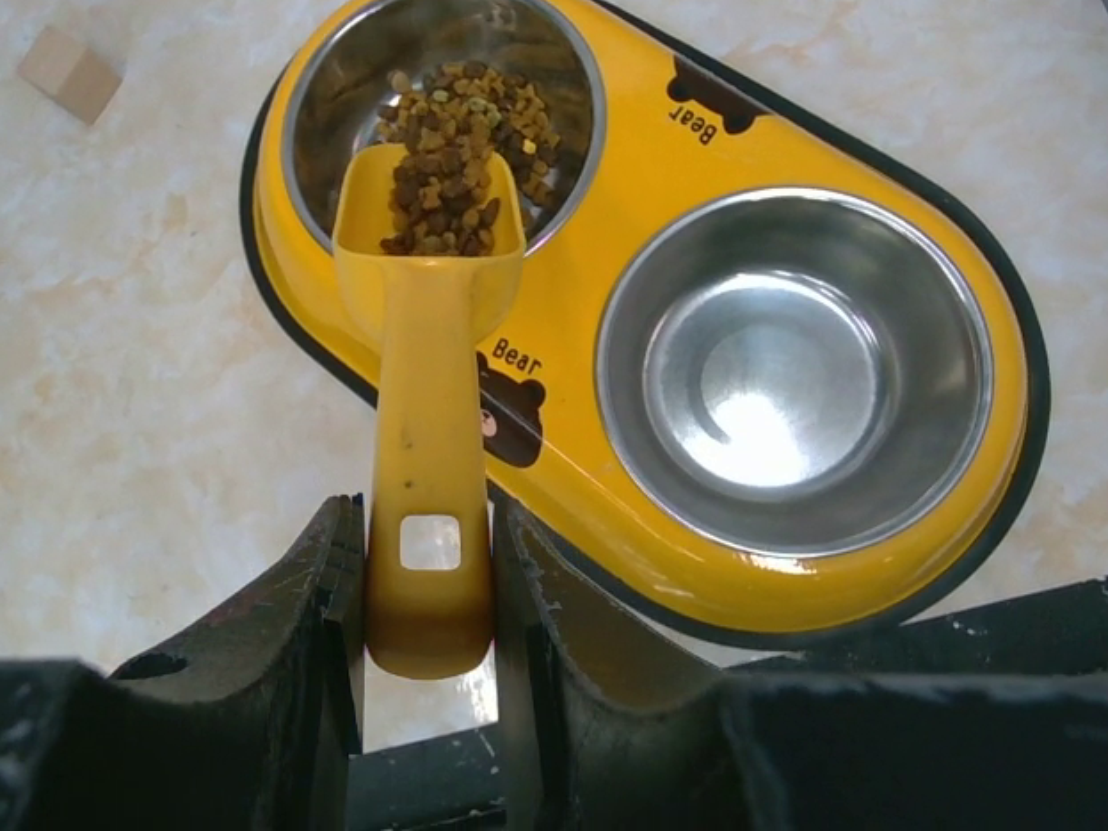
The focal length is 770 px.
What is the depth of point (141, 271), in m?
0.39
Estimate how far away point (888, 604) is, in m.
0.29
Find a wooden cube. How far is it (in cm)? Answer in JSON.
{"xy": [72, 75], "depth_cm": 38.5}
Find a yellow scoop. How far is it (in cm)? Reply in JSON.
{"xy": [427, 301], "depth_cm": 18.9}
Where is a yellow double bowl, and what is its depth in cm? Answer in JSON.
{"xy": [689, 150], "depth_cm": 30.1}
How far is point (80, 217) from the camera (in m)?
0.40
